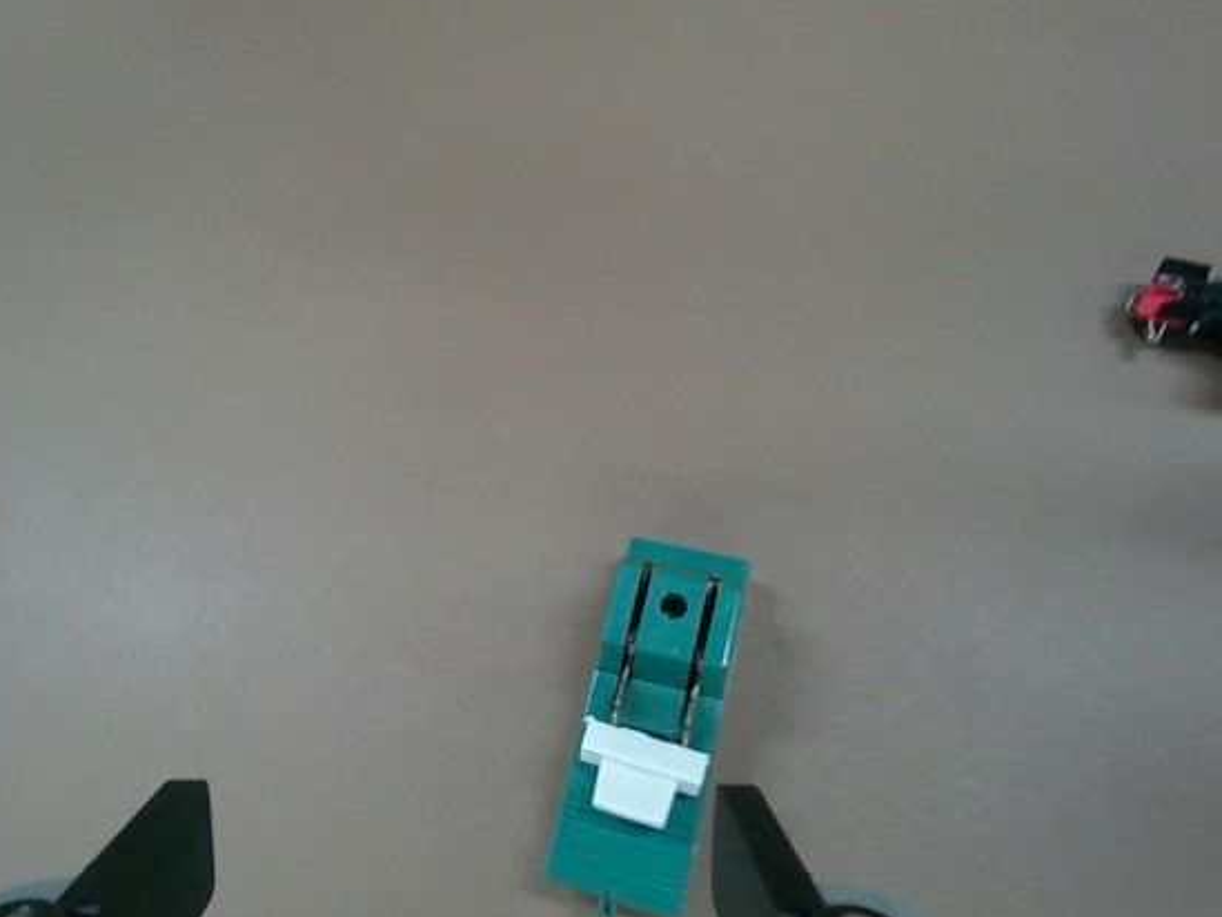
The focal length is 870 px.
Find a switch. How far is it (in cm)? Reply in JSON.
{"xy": [655, 733], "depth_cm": 27.6}
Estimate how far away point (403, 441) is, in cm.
37.2
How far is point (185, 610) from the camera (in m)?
0.357
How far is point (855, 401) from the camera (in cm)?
34.7
